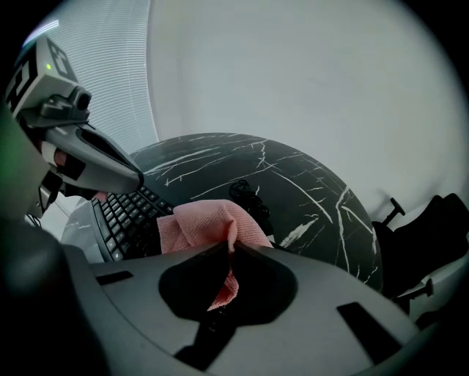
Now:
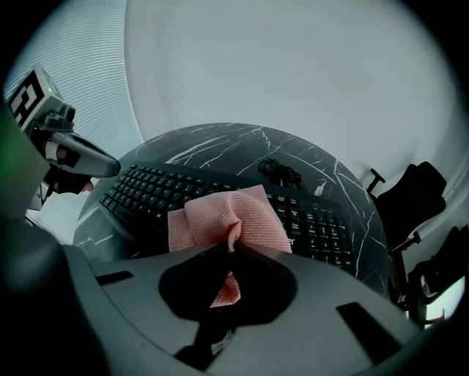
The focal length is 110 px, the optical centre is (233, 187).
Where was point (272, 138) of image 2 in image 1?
[270, 154]
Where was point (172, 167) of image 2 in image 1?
[144, 177]
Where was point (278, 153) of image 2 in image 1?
[266, 172]
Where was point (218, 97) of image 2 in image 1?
[231, 106]
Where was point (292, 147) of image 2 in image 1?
[289, 167]
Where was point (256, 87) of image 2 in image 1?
[269, 97]
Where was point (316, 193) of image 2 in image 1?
[291, 236]
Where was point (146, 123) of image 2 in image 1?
[164, 125]
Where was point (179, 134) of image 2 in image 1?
[179, 141]
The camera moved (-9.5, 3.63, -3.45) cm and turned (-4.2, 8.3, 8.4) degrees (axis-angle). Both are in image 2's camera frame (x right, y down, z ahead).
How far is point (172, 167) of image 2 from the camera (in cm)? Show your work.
Match in image 1: (144, 177)
Lens distortion: too large to triangulate
Estimated depth: about 20.0 cm
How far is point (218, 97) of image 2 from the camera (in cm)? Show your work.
Match in image 1: (231, 106)
Lens distortion: too large to triangulate
Estimated depth: about 68.4 cm
